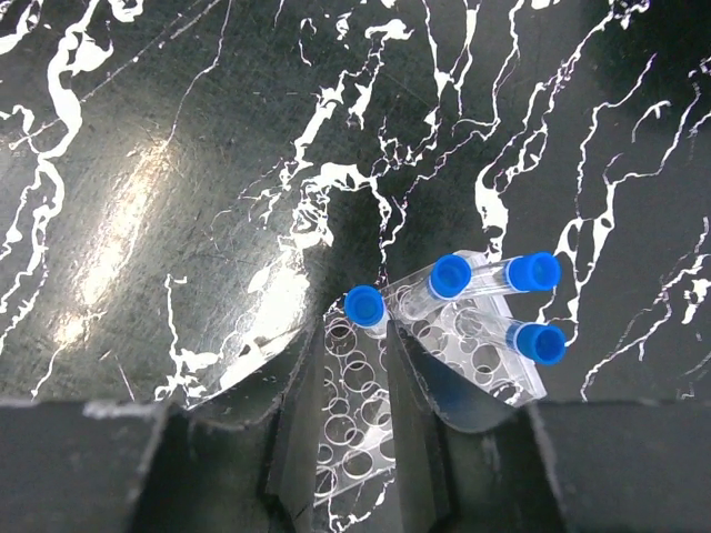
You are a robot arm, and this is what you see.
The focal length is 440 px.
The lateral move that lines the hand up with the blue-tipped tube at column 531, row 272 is 58 mm to the right.
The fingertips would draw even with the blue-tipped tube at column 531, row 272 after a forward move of 9 mm.
